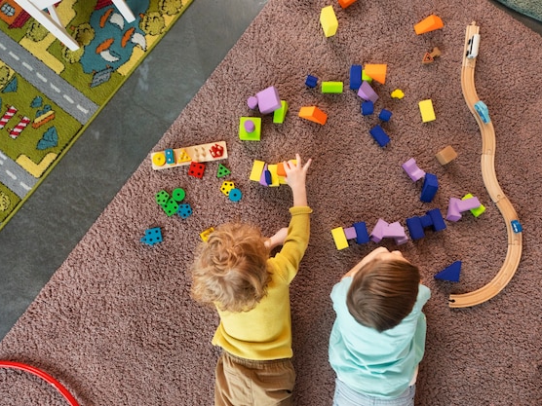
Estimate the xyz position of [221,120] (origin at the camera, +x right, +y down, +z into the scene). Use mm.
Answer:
(-126, -212, 1186)

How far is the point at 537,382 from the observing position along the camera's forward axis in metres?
1.13

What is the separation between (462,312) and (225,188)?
660 millimetres

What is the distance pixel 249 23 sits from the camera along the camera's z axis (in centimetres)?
121

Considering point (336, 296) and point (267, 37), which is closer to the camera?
point (336, 296)

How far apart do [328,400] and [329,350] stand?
0.13m

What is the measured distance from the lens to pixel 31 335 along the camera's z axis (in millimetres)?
1181

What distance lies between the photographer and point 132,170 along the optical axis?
3.94 ft

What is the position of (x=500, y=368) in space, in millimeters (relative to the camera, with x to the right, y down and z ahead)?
(562, 405, 1129)

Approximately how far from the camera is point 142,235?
119cm

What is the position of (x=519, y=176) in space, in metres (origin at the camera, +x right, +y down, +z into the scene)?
(0.62, -0.07, 1.15)

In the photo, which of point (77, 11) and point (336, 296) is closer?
point (336, 296)

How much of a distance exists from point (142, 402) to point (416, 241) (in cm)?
80

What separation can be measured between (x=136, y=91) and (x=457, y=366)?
1.07 m

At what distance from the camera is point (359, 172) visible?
3.80ft

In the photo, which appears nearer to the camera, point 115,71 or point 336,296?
point 336,296

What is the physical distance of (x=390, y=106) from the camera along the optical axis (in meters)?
1.17

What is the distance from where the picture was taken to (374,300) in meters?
0.85

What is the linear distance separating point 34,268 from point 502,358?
120 centimetres

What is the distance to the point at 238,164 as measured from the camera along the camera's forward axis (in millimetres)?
1176

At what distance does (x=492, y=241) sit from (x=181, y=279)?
2.56 ft
